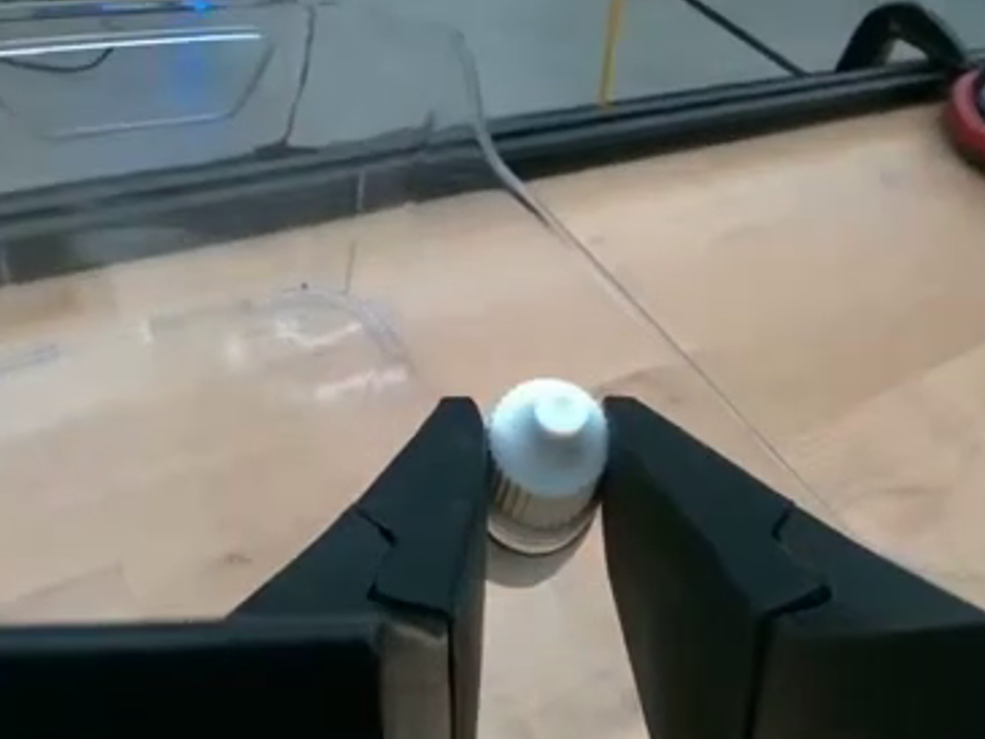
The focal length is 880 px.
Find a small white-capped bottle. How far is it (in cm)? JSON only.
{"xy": [546, 454], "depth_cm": 9.1}
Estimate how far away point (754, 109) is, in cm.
46.8
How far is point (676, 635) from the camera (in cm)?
7.5
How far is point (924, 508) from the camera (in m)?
0.293
